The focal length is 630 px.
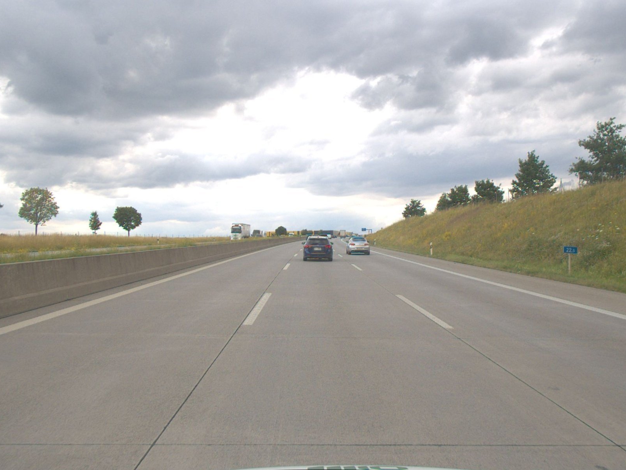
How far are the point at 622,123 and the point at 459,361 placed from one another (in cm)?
5563

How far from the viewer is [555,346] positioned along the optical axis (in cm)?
882

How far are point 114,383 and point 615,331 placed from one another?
7750 mm

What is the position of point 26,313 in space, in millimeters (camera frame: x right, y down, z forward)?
(-5461, 1422, 12161)

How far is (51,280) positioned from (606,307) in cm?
1205

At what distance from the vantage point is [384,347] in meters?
8.67

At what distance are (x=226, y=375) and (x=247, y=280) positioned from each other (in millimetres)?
14245

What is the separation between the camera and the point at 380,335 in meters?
9.63

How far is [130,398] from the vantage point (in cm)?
591

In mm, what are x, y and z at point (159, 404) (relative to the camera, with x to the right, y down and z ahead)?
(-1384, 1454, 5733)

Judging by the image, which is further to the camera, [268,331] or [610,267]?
[610,267]

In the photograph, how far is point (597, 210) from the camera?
128 ft

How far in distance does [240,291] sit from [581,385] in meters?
11.5

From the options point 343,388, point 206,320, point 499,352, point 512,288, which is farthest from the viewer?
point 512,288

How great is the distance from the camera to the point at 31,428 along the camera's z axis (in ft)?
16.4

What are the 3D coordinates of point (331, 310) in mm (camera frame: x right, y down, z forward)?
(372, 1457, 12749)

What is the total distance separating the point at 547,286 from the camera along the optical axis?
63.1ft

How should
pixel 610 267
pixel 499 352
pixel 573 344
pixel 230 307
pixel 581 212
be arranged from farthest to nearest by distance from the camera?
pixel 581 212, pixel 610 267, pixel 230 307, pixel 573 344, pixel 499 352

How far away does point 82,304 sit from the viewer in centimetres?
1371

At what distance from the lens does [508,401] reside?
5870 millimetres

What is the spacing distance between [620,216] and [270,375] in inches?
1284

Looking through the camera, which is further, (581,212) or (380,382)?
(581,212)

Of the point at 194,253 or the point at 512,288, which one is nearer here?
the point at 512,288
